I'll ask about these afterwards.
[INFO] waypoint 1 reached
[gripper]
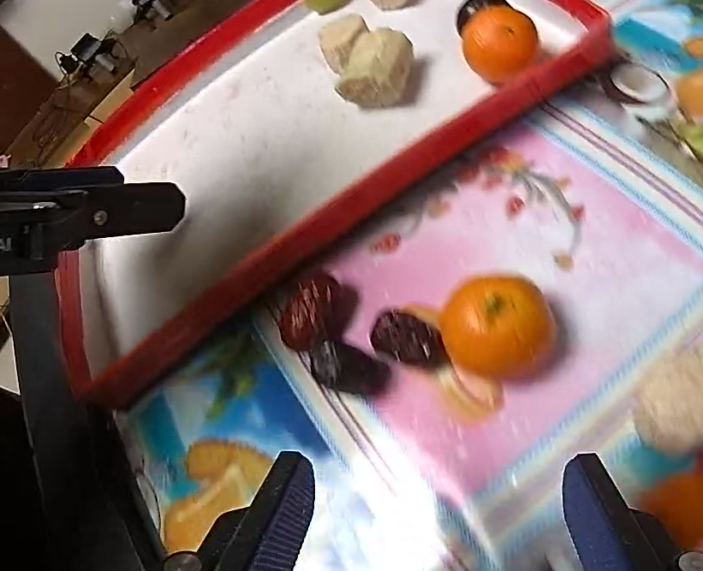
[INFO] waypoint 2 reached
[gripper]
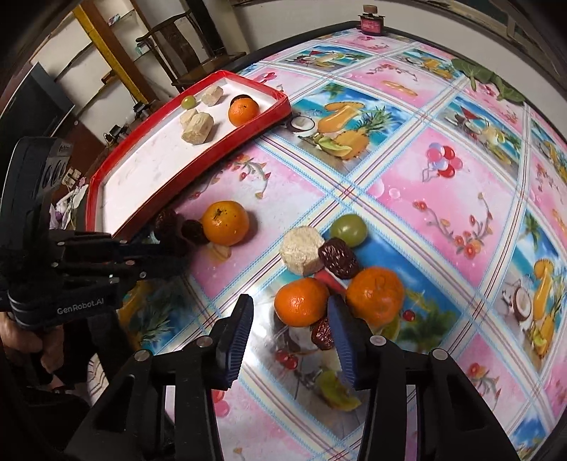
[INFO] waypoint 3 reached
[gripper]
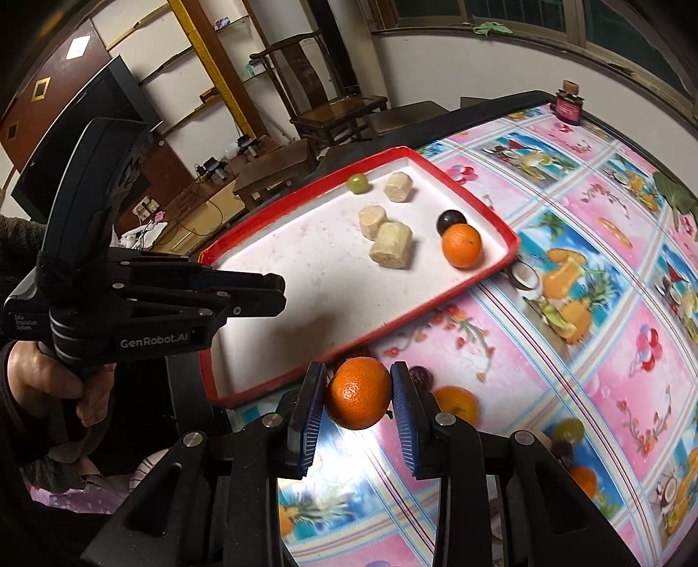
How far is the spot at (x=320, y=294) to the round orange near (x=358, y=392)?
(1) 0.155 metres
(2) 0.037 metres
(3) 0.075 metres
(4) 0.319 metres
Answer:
(1)
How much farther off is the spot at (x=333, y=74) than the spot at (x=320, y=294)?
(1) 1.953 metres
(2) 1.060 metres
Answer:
(2)
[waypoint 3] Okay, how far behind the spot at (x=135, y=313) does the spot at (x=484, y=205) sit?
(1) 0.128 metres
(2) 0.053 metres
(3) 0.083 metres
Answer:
(1)
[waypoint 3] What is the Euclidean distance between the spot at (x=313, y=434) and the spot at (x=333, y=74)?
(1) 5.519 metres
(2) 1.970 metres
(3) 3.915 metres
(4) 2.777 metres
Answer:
(2)
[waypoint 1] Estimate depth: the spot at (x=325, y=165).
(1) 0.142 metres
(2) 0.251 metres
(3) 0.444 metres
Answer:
(2)
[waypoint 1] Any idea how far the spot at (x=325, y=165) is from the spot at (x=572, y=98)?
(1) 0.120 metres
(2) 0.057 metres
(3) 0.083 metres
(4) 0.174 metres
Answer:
(1)
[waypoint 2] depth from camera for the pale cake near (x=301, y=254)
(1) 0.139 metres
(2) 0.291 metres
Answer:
(1)
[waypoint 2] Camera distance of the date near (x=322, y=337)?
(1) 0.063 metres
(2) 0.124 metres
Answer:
(2)
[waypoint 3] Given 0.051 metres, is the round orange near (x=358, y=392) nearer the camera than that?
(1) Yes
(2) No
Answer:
(2)
